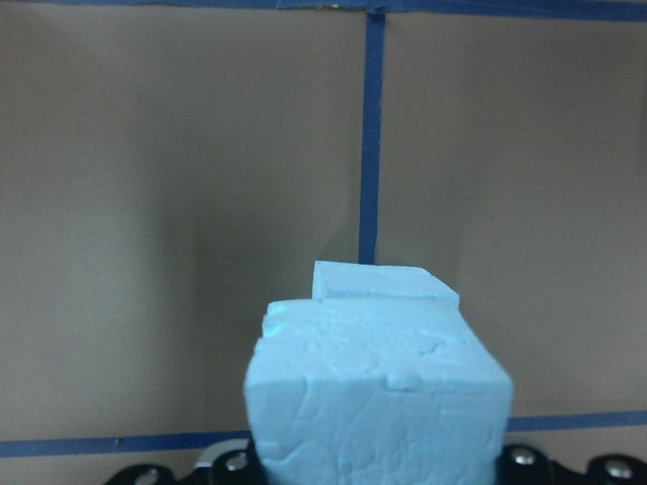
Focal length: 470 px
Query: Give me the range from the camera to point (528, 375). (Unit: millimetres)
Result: 283 millimetres.
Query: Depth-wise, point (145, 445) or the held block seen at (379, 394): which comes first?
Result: The held block seen at (379, 394).
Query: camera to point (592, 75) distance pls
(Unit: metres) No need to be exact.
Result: 0.25 metres.
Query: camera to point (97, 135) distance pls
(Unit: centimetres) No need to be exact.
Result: 24 centimetres.
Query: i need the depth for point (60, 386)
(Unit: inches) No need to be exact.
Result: 10 inches.
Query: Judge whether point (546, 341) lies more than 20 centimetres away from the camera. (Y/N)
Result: Y.
